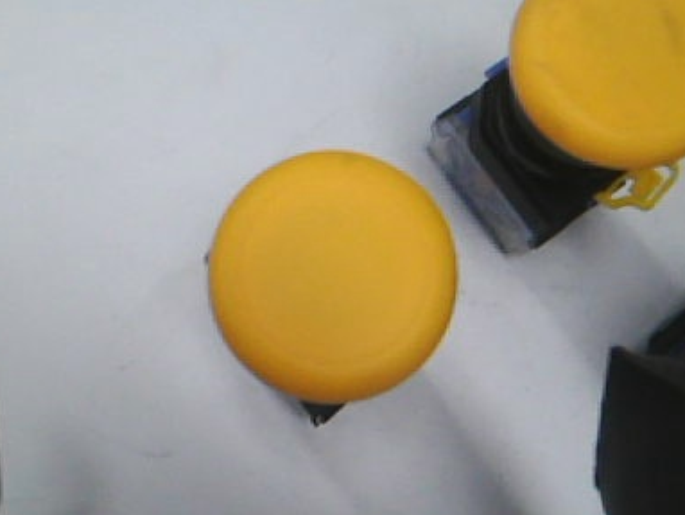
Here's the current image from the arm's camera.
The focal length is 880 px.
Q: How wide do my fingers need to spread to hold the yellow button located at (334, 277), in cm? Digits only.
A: 3.8
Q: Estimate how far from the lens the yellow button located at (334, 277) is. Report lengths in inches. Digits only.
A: 5.1
